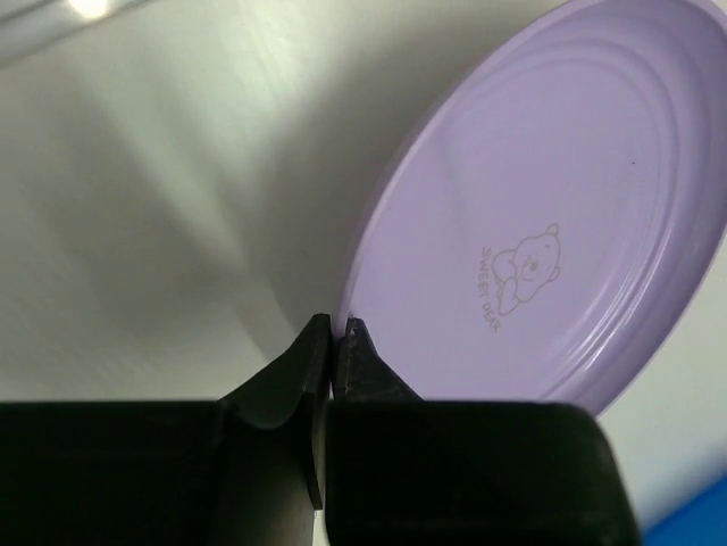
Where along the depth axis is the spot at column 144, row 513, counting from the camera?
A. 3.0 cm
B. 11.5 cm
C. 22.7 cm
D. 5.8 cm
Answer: A
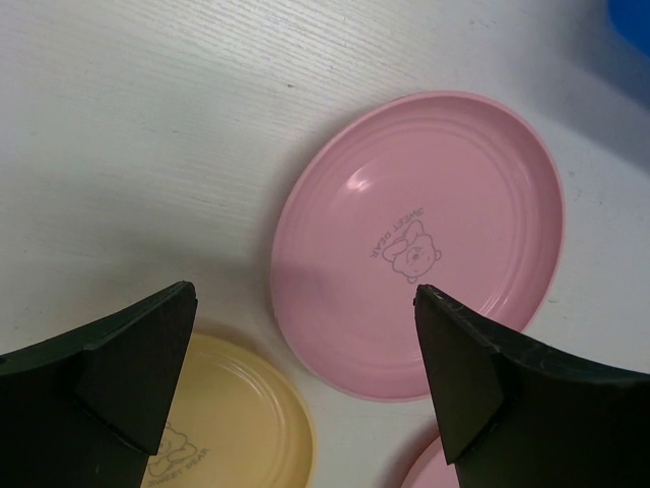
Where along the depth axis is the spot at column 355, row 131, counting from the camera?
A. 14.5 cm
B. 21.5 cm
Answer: B
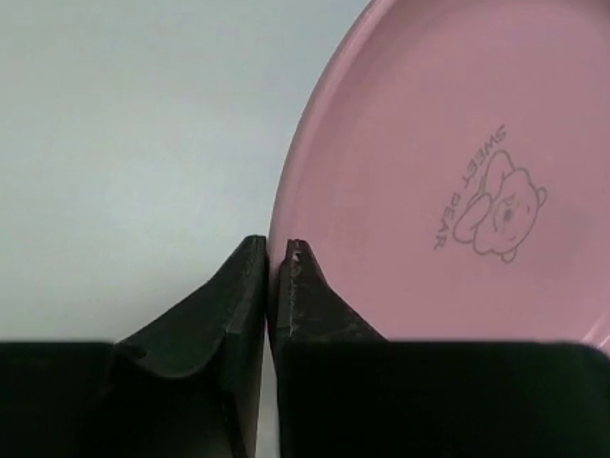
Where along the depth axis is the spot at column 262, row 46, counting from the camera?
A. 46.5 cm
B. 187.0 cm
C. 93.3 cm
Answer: A
